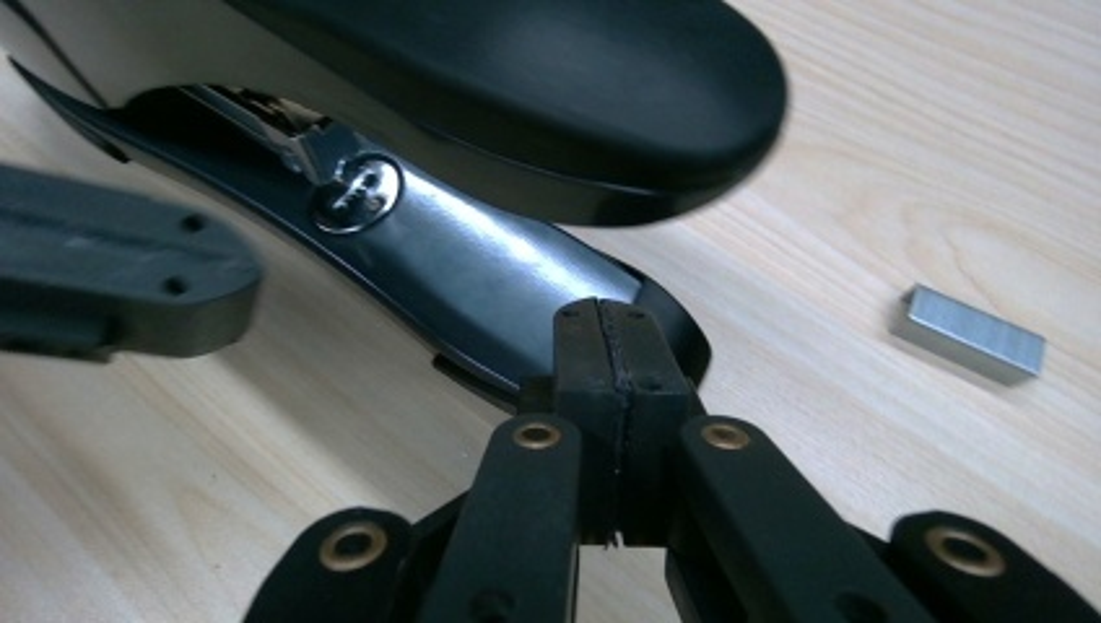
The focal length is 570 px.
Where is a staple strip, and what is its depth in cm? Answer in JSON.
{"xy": [969, 336], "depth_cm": 14.9}
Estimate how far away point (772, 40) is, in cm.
21.1
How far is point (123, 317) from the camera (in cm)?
7.9
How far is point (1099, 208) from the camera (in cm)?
17.9
